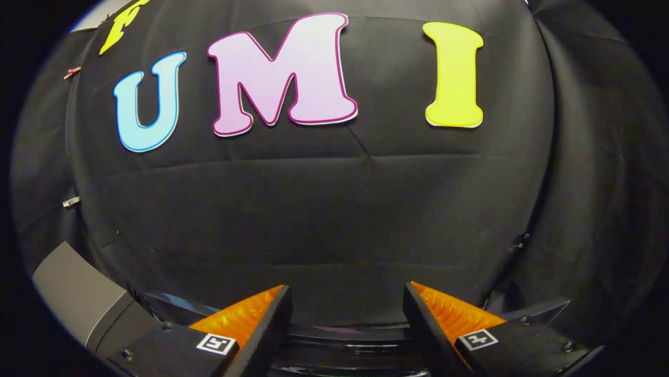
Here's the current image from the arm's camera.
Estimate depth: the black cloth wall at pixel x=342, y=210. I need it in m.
Roughly 0.562 m
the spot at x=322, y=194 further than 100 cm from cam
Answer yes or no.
No
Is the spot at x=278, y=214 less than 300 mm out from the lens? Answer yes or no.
No
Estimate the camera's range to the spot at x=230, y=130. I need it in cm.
Roughly 50.4 cm
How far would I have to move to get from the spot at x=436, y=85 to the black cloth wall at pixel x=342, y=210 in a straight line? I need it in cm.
Roughly 41.8 cm
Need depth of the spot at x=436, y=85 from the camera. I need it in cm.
Roughly 43.8 cm
